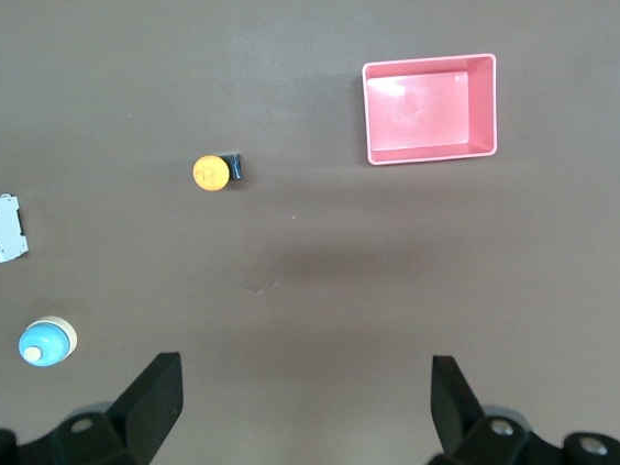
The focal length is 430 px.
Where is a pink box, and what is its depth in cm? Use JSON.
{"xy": [430, 109], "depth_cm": 53.0}
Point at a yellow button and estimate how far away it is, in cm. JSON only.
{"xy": [210, 173], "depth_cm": 46.4}
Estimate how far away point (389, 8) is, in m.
0.506
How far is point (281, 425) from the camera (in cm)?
61.7
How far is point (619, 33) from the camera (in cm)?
51.9
